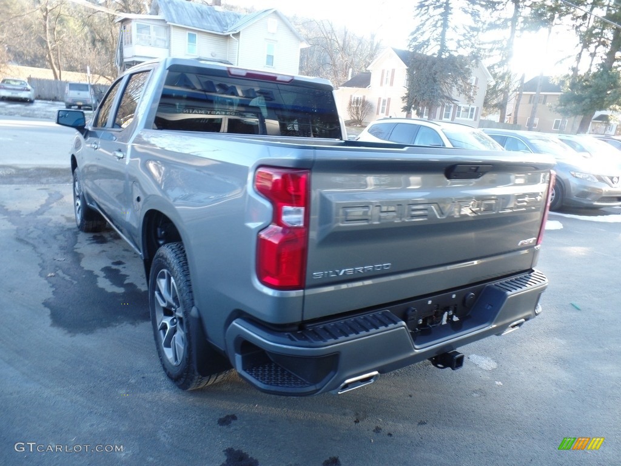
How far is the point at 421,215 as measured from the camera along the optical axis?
96.0 inches

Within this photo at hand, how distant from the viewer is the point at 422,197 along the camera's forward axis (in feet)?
7.95

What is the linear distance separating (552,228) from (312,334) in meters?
8.07

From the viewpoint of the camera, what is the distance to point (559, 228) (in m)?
8.95

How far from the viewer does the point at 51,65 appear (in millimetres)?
47000

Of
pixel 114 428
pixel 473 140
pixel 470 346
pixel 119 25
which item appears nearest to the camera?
pixel 114 428

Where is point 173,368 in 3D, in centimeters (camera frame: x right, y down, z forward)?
(-87, 86, 308)

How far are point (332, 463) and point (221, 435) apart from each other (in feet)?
2.10

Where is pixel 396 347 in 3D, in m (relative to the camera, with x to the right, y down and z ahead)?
(0.42, 0.56, 2.37)

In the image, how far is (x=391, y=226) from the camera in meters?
2.34

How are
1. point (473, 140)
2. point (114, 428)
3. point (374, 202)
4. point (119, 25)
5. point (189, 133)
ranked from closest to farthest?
point (374, 202), point (114, 428), point (189, 133), point (473, 140), point (119, 25)

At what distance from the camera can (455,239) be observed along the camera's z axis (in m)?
2.68

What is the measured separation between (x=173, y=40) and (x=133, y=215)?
126 feet

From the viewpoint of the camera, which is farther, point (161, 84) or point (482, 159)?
point (161, 84)

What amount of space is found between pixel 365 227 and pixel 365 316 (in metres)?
0.47

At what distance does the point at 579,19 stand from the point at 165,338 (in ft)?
122

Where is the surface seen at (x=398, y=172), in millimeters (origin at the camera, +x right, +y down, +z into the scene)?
(423, -292, 2322)

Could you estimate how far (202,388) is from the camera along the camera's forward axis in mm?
3104

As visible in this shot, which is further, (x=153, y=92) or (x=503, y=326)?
(x=153, y=92)

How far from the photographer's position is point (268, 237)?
6.91 ft

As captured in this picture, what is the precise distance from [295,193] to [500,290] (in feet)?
5.19

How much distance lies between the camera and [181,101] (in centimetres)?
392
